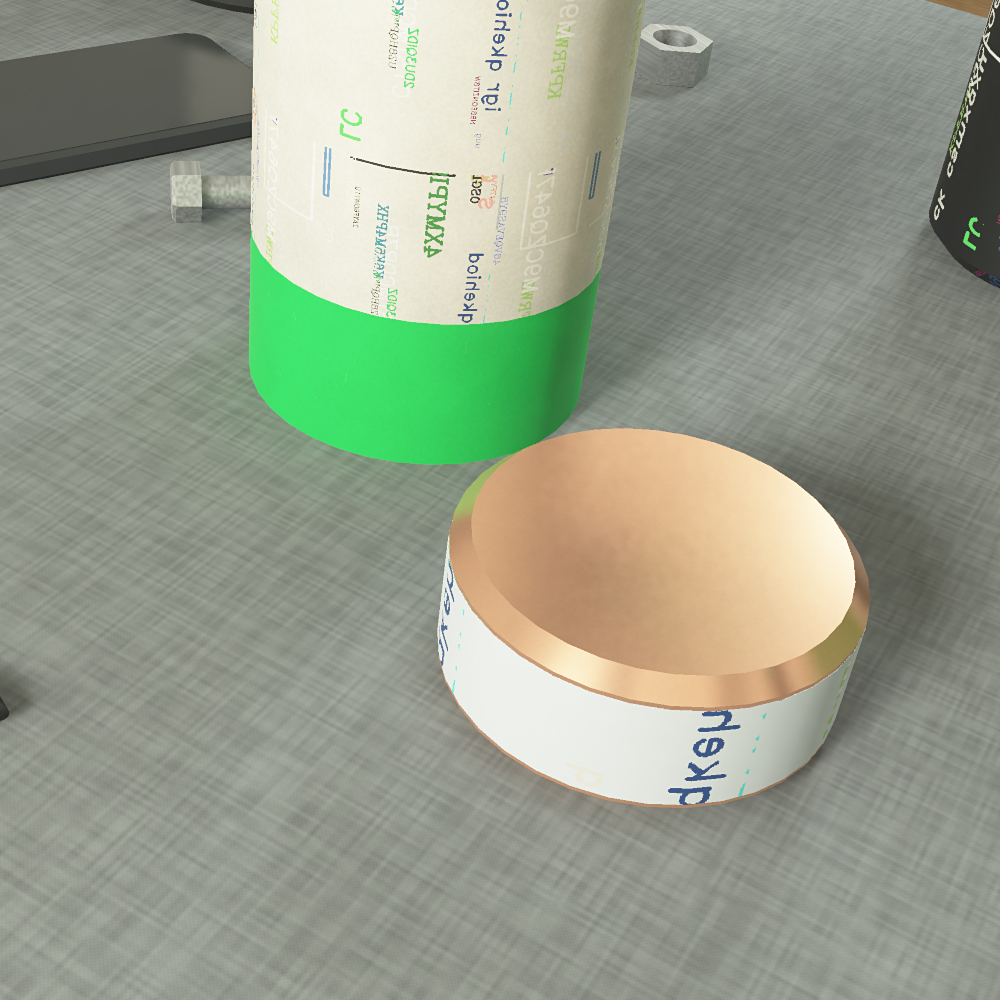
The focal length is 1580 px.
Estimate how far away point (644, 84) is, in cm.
58.9
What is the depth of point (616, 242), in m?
0.49
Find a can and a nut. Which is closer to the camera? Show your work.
Can: pixel (649, 616), depth: about 29.7 cm
Nut: pixel (673, 55), depth: about 58.3 cm
Depths: 29.7 < 58.3
Answer: can
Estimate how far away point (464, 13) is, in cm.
31.7
